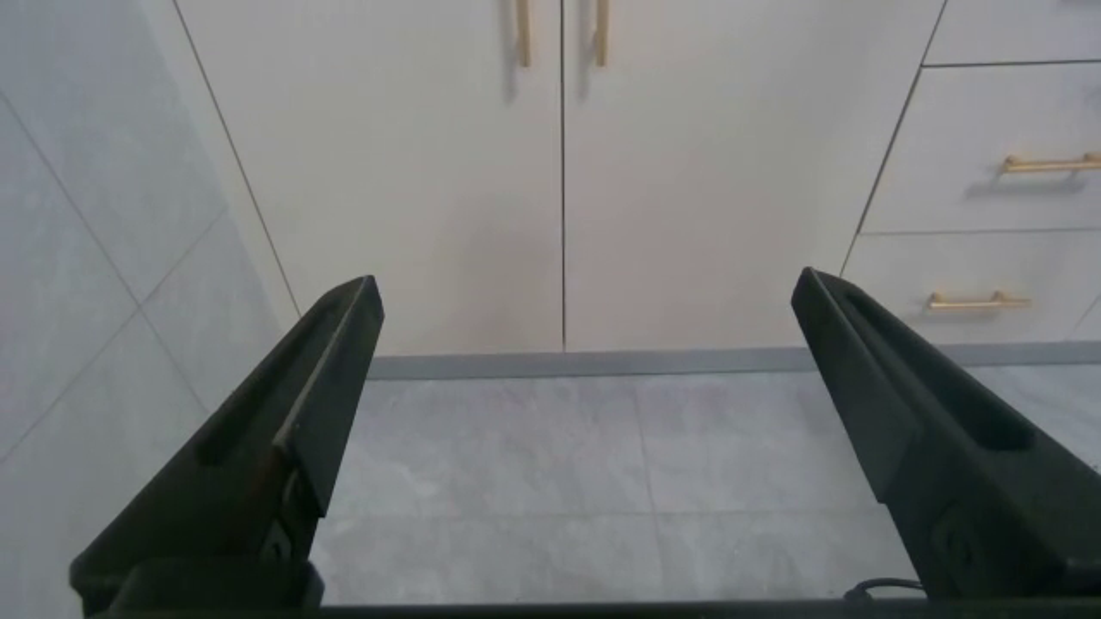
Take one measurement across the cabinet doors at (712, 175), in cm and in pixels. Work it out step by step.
Actual size ≈ 39.8 cm
Endpoints: (565, 175), (873, 175)
Size in the image = 873 - 565 = 308 px
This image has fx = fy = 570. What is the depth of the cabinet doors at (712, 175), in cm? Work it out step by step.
Distance from the camera = focal length * actual size / size in the image = 570 * 39.8 / 308 = 73.7 cm
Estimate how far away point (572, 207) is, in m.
0.750
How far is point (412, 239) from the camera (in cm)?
78.1
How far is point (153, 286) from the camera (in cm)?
60.1
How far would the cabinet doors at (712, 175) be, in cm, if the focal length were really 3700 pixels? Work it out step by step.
Distance from the camera = focal length * actual size / size in the image = 3700 * 39.8 / 308 = 478.1 cm
